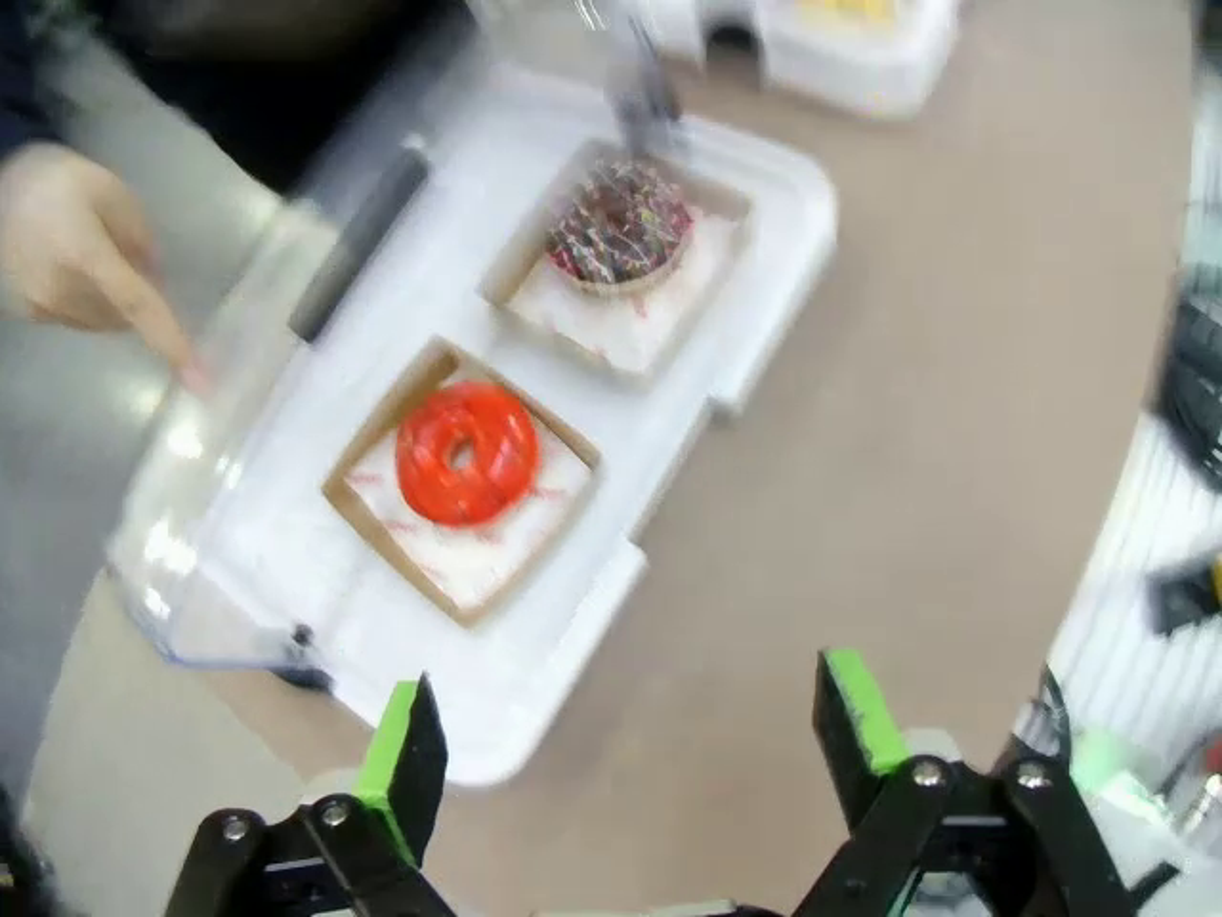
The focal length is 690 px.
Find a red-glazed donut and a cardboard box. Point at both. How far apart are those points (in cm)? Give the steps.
Red-glazed donut: at (478, 421), depth ≈ 40.2 cm
Cardboard box: at (440, 362), depth ≈ 43.2 cm
Gap in the image plane ≈ 5.1 cm
Depth gap = 43.2 - 40.2 = 3.0 cm
Total distance = √(gap in the image plane² + depth gap²) = √(5.1² + 3.0²) = 5.9 cm
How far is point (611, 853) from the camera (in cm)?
37.3
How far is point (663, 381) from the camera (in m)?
0.42
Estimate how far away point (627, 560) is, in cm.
38.8
